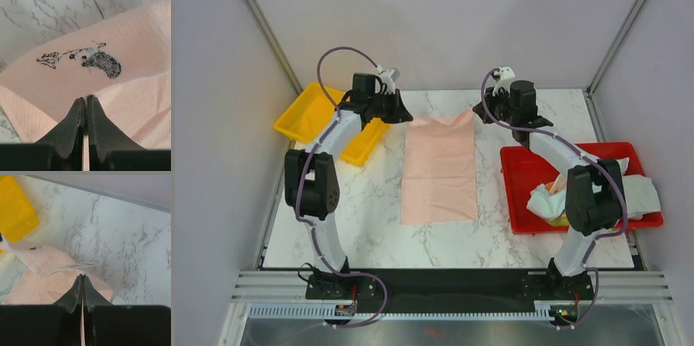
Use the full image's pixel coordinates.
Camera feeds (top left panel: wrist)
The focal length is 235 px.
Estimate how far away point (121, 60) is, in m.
0.194
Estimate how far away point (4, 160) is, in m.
0.033
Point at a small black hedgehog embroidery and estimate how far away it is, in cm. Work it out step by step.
Pixel: (100, 62)
Opposite edges: (89, 57), (121, 71)
Apparent size = √((121 - 89)² + (71 - 57)²) = 35 px
Actual size ≈ 3.0 cm
Distance = focal length · actual size / apparent size = 235 · 3.0 / 35 = 20.1 cm
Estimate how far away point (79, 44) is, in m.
0.210
